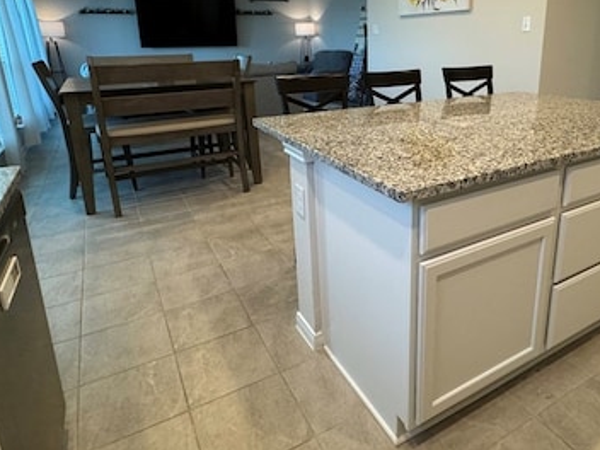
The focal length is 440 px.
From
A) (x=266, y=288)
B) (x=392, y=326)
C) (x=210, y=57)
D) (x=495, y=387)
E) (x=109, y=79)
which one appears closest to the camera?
(x=392, y=326)

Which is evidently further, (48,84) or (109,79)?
(48,84)

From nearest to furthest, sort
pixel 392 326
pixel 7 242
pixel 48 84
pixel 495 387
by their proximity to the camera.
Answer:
pixel 7 242 < pixel 392 326 < pixel 495 387 < pixel 48 84

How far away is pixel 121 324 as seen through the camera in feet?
6.97

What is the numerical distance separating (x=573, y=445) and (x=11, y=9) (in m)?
6.11

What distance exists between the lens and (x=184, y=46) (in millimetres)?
8051

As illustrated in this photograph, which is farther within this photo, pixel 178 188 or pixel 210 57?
pixel 210 57

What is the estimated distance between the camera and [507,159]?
1093 millimetres

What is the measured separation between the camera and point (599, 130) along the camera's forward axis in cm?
133

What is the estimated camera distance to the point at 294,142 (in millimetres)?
1428

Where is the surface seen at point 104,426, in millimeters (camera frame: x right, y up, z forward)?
(-586, -612, 1634)

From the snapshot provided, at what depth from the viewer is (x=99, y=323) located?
2.15 metres

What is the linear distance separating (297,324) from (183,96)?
1.93 meters

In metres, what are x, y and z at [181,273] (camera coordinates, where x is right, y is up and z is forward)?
(-0.58, -0.22, 2.48)

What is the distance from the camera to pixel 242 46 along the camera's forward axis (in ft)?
27.9

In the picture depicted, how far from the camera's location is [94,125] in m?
3.73

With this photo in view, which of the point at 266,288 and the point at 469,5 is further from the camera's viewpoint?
the point at 469,5

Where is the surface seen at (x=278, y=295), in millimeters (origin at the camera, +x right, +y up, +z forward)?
(-72, -311, 2192)

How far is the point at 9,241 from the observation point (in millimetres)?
1076

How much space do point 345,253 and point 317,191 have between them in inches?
9.0

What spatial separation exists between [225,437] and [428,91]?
365 cm

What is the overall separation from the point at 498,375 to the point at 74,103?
3.03 meters

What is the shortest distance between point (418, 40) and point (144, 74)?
2654 mm
